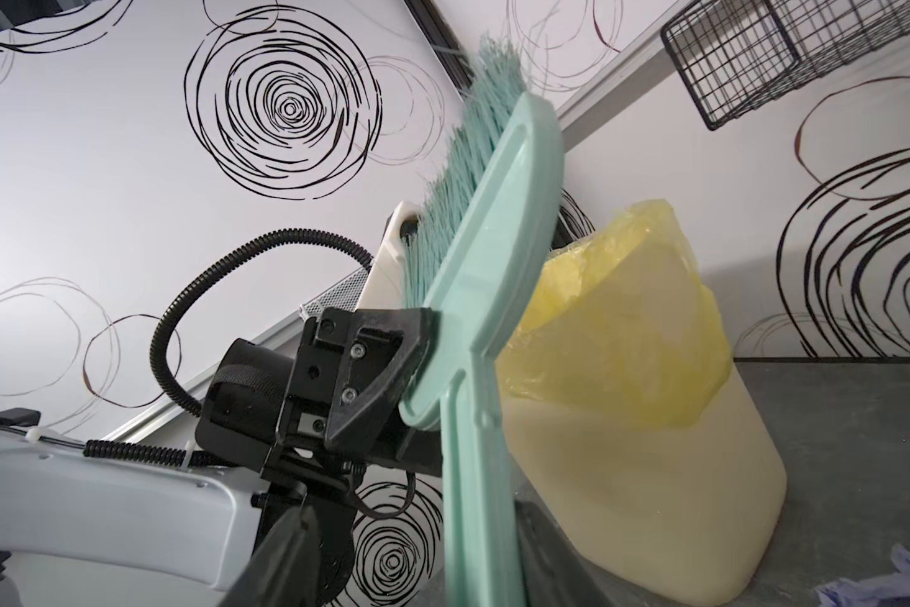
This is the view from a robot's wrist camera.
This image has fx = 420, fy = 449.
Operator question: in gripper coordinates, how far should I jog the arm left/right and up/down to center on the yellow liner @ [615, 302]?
right by 15.8 centimeters, down by 6.4 centimeters
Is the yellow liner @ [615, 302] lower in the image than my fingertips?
no
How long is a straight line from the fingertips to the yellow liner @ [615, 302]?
27.1 centimeters
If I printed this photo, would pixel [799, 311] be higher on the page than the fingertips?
yes
